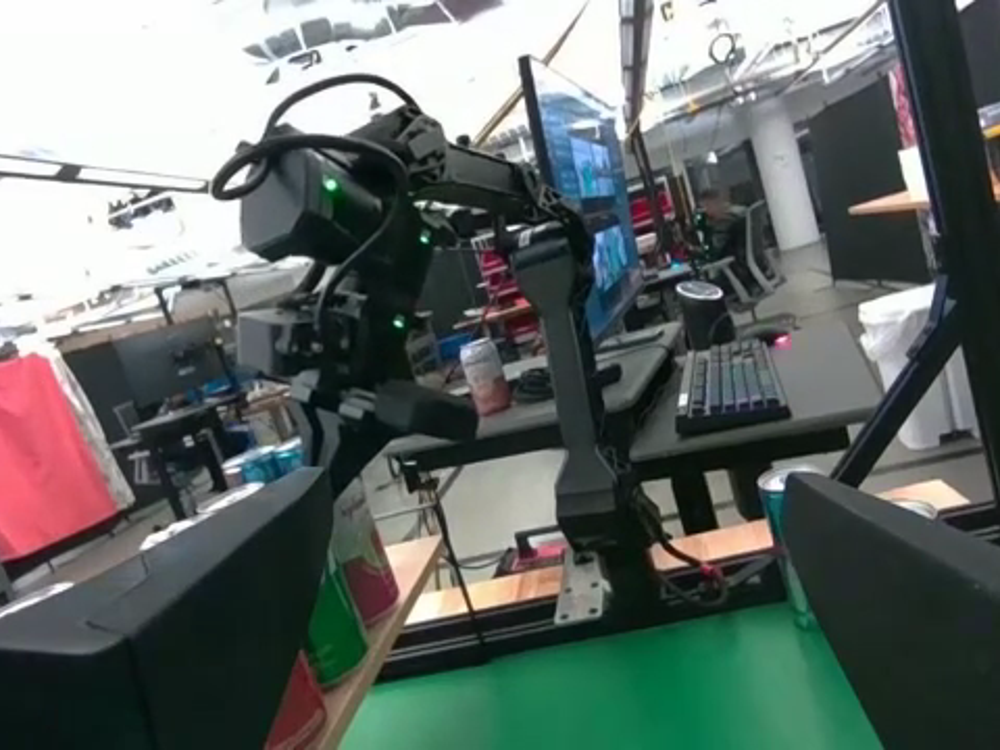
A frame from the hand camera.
In the image, to point at the green can at pixel (336, 636), up or down for the end effector?
Down
Identify whether the green can at pixel (336, 636) is left or right of the gripper in the image.
Left
Forward distance along the gripper's axis, fingertips to the green can at pixel (336, 636)?
26.8 centimetres
